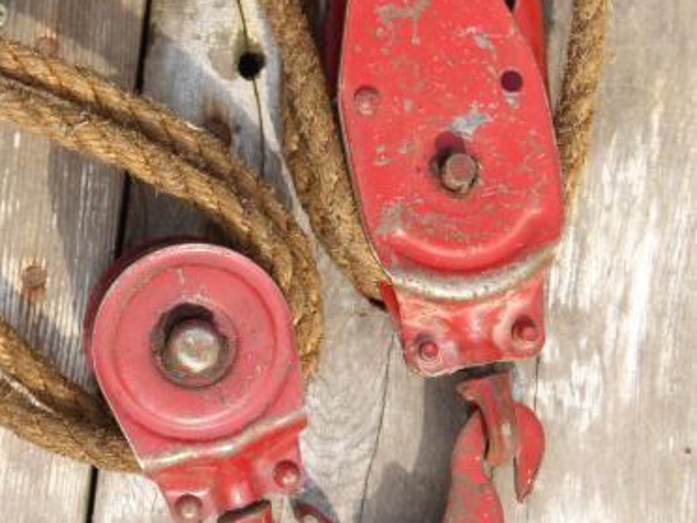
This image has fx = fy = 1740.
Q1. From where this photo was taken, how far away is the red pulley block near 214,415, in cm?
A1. 60.3 cm

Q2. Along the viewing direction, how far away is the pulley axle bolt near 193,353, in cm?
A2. 59.4 cm

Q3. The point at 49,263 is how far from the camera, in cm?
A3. 66.0 cm

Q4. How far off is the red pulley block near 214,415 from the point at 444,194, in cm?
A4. 11.1 cm

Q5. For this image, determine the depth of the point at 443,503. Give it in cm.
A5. 65.9 cm

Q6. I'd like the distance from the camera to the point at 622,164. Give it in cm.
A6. 67.4 cm

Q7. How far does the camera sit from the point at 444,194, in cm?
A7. 60.3 cm

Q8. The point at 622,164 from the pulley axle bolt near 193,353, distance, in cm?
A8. 19.4 cm

